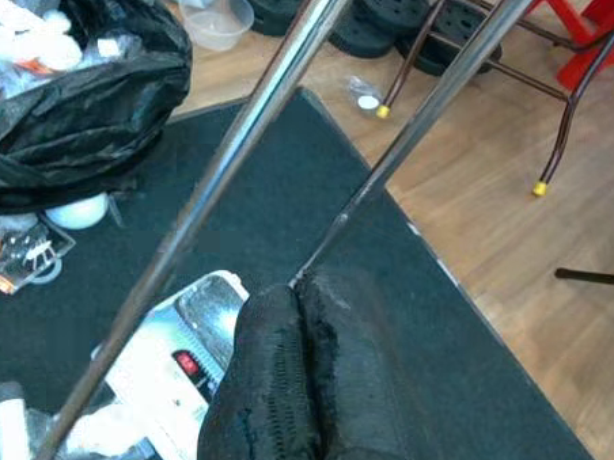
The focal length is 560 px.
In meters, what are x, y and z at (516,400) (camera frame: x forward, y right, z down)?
(0.981, 0.358, 0.291)

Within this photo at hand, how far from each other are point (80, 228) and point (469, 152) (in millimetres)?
861

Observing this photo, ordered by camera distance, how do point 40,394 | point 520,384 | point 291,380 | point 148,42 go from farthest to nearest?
point 520,384 → point 148,42 → point 40,394 → point 291,380

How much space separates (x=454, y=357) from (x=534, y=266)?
310 mm

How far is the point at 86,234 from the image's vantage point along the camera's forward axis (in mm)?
855

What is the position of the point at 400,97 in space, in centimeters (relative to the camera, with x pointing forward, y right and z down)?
(130.0, 21.8, -31.5)

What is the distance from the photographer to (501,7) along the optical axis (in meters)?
0.366

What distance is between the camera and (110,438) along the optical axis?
2.357 feet

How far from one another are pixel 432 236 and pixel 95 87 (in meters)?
0.687

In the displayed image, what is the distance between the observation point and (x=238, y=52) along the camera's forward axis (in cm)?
119.8

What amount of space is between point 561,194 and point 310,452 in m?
1.377

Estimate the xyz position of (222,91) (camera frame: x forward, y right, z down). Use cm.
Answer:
(111.9, -17.5, -28.8)

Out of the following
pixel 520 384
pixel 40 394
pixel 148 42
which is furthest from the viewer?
pixel 520 384

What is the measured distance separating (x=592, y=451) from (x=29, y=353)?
3.031 feet

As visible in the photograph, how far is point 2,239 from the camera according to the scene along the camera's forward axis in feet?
2.578

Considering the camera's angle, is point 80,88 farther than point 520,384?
No

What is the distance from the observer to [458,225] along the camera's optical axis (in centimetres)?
115.1

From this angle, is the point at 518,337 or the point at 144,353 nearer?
the point at 144,353

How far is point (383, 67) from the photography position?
134.3 cm

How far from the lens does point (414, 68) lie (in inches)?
54.25

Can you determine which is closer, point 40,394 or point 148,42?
point 40,394

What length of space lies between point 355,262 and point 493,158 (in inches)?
19.75

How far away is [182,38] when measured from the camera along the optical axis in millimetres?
841
